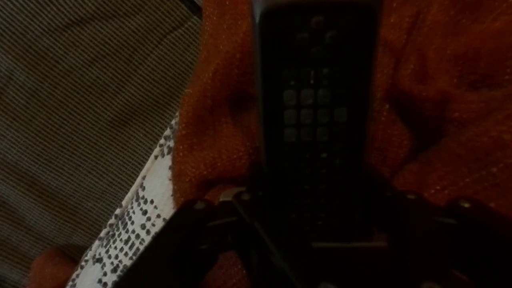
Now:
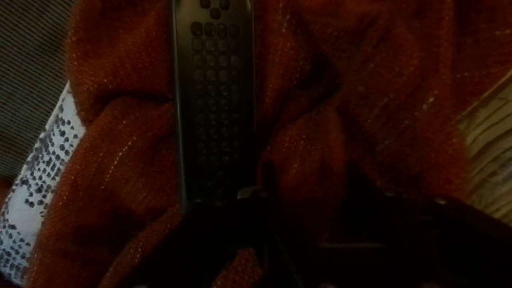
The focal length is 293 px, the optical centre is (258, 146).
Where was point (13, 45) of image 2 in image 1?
[88, 122]
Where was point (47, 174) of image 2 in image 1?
[124, 253]
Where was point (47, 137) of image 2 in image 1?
[125, 215]
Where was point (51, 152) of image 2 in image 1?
[130, 230]
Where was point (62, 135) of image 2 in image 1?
[144, 214]
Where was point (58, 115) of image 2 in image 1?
[138, 192]
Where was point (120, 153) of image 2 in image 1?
hidden
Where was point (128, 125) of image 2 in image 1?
hidden
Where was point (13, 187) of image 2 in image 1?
[82, 263]
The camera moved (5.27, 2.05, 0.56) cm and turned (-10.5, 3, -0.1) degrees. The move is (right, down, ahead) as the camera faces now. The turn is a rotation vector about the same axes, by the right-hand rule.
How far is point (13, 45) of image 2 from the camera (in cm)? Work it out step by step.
Same point in image 1: (88, 122)
Lens distortion: small
Without the rotation = (88, 122) rotated by (10.5, -3, 0.1) degrees = (61, 64)
Shift in x = 61 − 13 = 48 px
Pixels from centre = 61 − 258 = -197 px
Depth = (focal length × move right − pixels from centre × move ahead) / shift = (293 × 5.27 − (-197) × 0.56) / 48 = (1544.11 − (-110.32)) / 48 = 1654.43 / 48 = 34.5 cm
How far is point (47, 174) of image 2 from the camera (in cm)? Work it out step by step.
Same point in image 1: (124, 253)
Lens distortion: small
Without the rotation = (124, 253) rotated by (10.5, -3, 0.1) degrees = (112, 197)
Shift in x = 112 − 47 = 65 px
Pixels from centre = 112 − 258 = -146 px
Depth = (focal length × move right − pixels from centre × move ahead) / shift = (293 × 5.27 − (-146) × 0.56) / 65 = (1544.11 − (-81.76)) / 65 = 1625.87 / 65 = 25.0 cm
